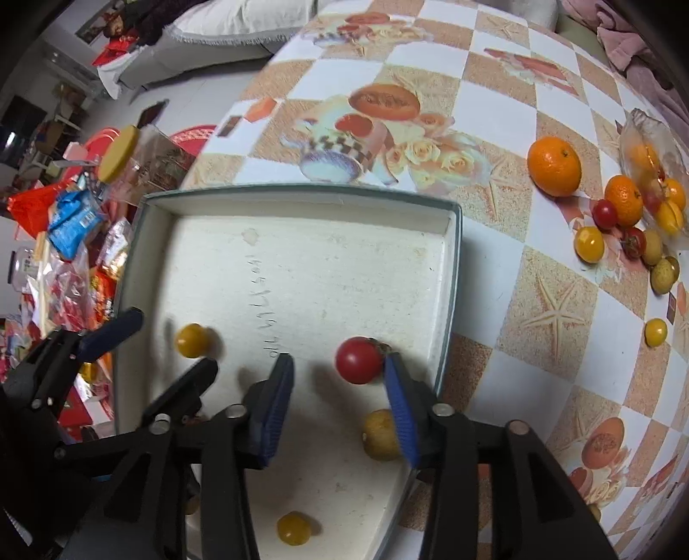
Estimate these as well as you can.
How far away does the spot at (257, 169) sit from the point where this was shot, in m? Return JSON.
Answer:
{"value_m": 0.171}
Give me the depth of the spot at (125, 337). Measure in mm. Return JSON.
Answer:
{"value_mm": 136}
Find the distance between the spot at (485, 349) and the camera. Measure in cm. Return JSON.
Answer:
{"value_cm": 12.5}
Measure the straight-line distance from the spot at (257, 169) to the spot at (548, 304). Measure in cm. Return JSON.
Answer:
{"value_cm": 21.2}
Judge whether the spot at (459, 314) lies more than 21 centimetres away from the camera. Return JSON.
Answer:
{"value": false}
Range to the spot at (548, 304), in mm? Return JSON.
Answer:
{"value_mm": 118}
